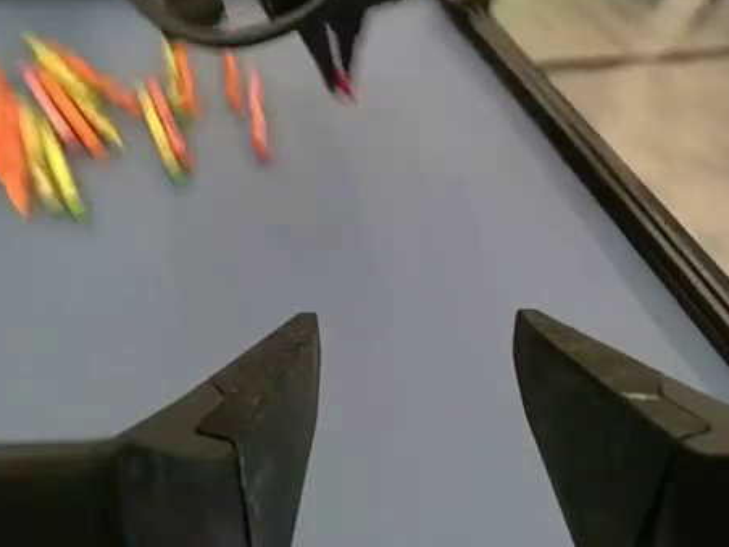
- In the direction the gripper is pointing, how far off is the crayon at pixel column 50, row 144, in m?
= 0.224
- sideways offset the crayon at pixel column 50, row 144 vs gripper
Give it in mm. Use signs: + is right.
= -203
